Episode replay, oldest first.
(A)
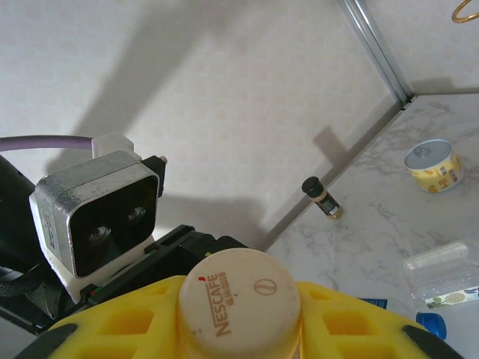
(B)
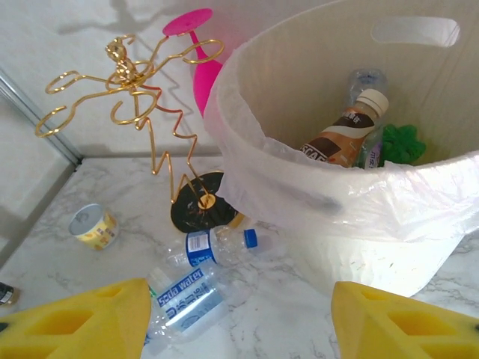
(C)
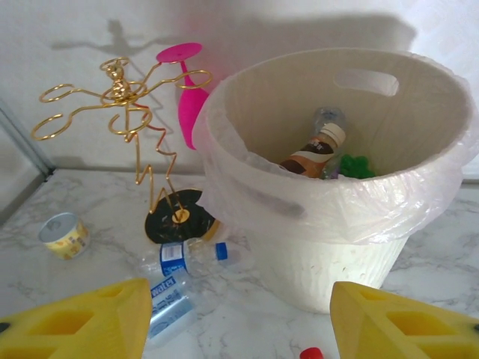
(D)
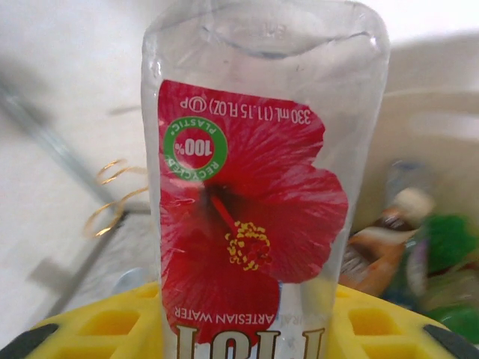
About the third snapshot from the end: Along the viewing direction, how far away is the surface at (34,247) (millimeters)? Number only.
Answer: 655
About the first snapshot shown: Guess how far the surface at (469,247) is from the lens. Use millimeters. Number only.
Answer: 359
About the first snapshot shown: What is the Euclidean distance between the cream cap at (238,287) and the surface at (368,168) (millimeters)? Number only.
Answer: 676
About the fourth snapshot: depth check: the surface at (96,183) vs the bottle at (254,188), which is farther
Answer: surface at (96,183)
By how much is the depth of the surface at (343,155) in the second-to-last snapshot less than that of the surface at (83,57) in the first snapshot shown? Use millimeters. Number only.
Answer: 74
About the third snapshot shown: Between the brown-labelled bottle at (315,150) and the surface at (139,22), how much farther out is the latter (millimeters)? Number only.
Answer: 125
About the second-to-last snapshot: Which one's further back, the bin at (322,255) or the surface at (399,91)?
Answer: surface at (399,91)
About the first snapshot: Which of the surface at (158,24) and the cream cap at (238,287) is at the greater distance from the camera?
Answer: surface at (158,24)
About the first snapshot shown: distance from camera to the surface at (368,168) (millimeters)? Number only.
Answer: 680
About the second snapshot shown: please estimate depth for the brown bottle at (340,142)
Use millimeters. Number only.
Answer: 304
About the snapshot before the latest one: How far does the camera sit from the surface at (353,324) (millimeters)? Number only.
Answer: 76
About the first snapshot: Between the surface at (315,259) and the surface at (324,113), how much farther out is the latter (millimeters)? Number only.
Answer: 166
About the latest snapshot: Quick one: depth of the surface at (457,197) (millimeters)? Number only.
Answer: 354
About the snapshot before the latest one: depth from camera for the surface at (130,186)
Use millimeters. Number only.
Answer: 726
